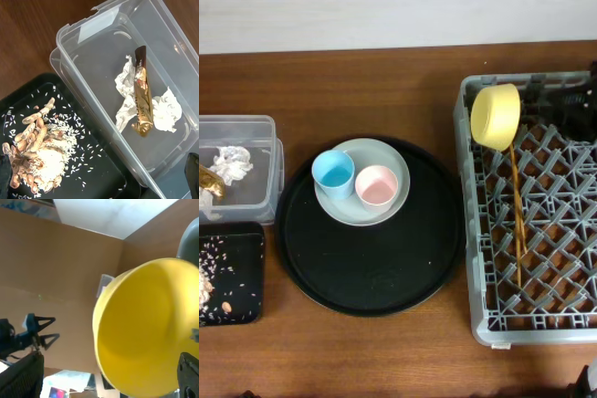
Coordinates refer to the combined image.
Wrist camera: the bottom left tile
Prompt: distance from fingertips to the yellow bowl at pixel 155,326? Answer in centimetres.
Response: ~11.8 cm.

